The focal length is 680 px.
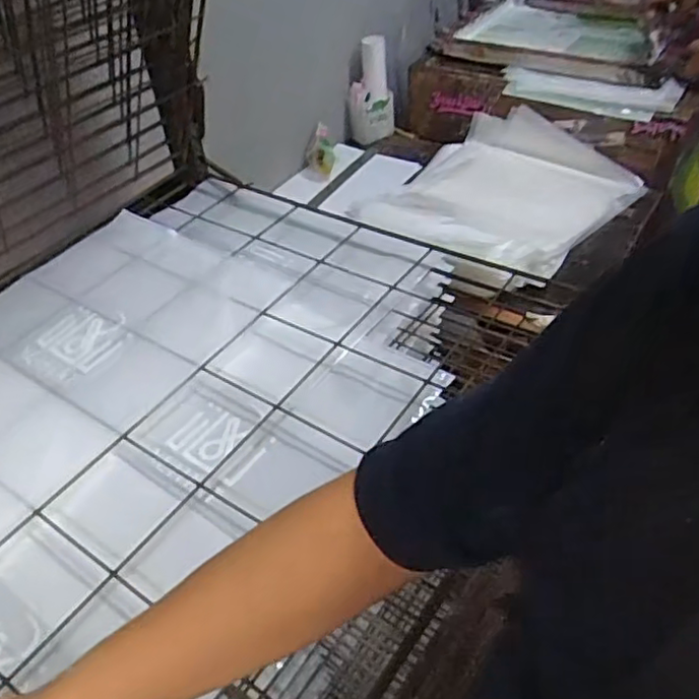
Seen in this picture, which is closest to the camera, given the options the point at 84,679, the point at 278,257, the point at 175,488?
the point at 84,679

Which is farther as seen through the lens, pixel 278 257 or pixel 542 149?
pixel 542 149

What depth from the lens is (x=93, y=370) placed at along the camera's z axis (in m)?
0.694

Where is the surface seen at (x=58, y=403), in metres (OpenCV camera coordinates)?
(-0.283, 0.053, 0.658)

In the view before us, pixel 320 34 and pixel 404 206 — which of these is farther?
pixel 320 34

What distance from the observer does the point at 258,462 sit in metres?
0.626

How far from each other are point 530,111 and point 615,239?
1.108 feet

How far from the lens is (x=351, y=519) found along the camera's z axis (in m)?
0.400

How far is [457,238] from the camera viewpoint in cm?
108.0

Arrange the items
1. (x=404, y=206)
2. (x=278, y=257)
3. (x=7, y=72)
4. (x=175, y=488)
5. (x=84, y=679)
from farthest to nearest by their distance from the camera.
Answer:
(x=404, y=206) > (x=278, y=257) > (x=7, y=72) > (x=175, y=488) > (x=84, y=679)

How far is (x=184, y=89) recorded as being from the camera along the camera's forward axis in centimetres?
88.0

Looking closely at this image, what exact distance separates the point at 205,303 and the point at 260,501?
26.0 centimetres

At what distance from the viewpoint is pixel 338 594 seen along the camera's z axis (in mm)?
402

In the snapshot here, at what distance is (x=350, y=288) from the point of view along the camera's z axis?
772mm

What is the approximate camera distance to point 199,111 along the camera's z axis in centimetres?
92.0

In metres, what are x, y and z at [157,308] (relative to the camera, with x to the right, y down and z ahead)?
(-0.213, -0.046, 0.754)

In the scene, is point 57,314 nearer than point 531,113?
Yes

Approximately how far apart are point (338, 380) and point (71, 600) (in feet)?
1.011

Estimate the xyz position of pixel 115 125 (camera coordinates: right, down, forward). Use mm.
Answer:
(-291, -278, 841)

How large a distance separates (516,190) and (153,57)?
709mm

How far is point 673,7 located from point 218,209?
1.008m

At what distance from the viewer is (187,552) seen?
55.8 centimetres

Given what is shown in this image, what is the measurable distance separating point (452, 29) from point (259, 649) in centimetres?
138.3
